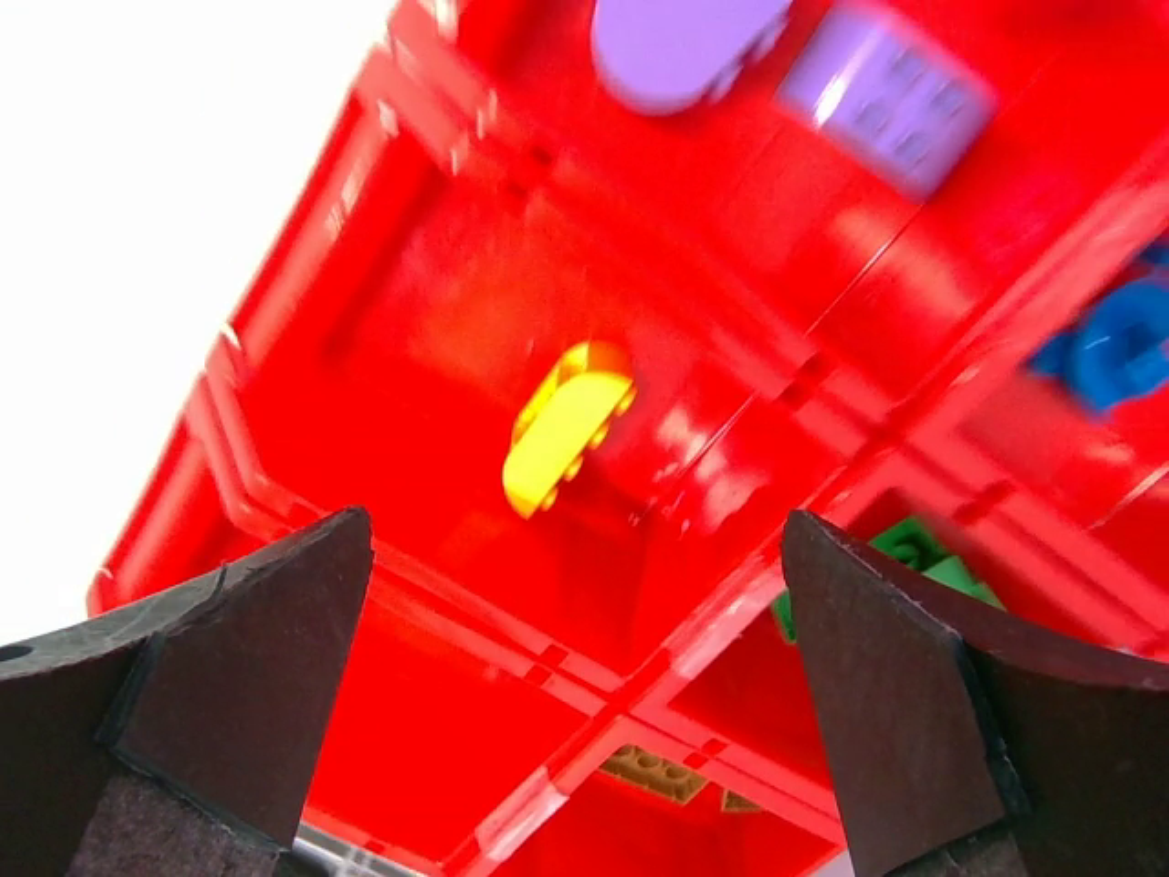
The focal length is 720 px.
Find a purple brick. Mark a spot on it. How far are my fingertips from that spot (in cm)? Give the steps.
Where the fingertips would meet: pixel (573, 524), depth ~ 14.9 cm
Purple brick: pixel (886, 92), depth ~ 21.0 cm
Forward = object depth - fingertip depth = 21.0 - 14.9 = 6.1 cm
Right of the fingertips ~ 9.0 cm
Down from the fingertips ~ -12.0 cm
Straight-line distance = sqrt(forward**2 + right**2 + down**2) = sqrt(6.1**2 + 9.0**2 + (-12.0)**2) = 16.2 cm
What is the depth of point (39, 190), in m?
0.24
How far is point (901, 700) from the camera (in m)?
0.09
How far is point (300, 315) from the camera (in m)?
0.22
